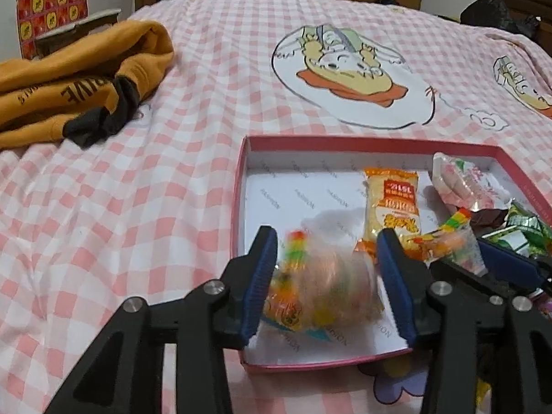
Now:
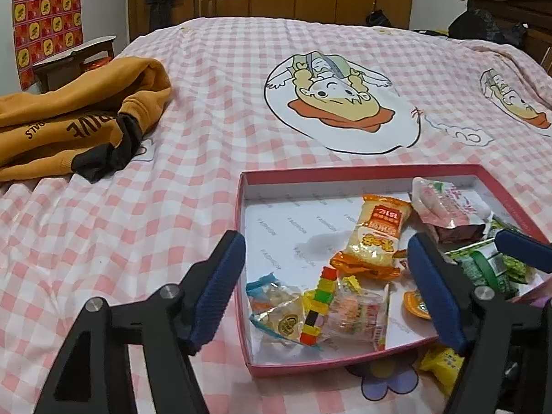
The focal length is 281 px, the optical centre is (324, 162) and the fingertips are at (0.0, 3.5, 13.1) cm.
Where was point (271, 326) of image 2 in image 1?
[273, 315]
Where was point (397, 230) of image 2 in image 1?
[415, 207]
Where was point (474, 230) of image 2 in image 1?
[495, 216]
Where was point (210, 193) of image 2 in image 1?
[209, 160]
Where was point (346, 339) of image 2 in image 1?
[360, 334]
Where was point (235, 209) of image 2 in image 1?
[235, 178]
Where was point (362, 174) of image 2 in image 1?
[375, 147]
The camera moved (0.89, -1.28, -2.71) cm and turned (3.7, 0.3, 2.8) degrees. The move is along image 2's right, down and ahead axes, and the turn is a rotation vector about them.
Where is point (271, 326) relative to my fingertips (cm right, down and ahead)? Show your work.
In image 1: (273, 315)
Lens distortion: too large to triangulate
Depth ≈ 13.9 cm
Right of the camera ≈ -3.0 cm
Down from the camera ≈ 9.4 cm
Offset = (right, down, depth) - fingertips = (-3.0, 9.4, 13.9) - (0.0, 3.5, 13.1) = (-3.0, 5.9, 0.8) cm
Between the fingers? no
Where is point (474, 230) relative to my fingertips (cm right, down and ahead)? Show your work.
In image 1: (495, 216)
Lens distortion: too large to triangulate
Depth ≈ 22.4 cm
Right of the camera ≈ 13.6 cm
Down from the camera ≈ 6.2 cm
Offset = (right, down, depth) - fingertips = (13.6, 6.2, 22.4) - (0.0, 3.5, 13.1) = (13.6, 2.7, 9.3) cm
Between the fingers? no
